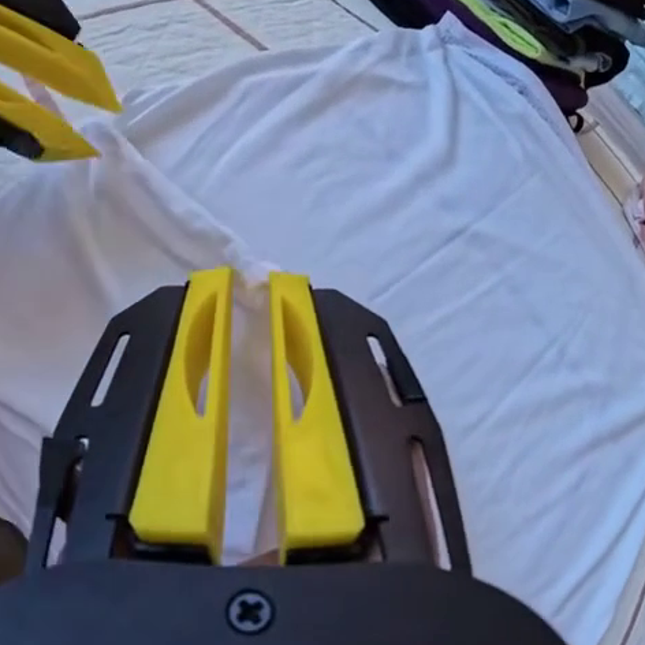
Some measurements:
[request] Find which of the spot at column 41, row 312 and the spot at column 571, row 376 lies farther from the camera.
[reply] the spot at column 571, row 376
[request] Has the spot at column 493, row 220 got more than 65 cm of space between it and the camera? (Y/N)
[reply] N
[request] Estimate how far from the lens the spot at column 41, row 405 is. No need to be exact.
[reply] 14 cm
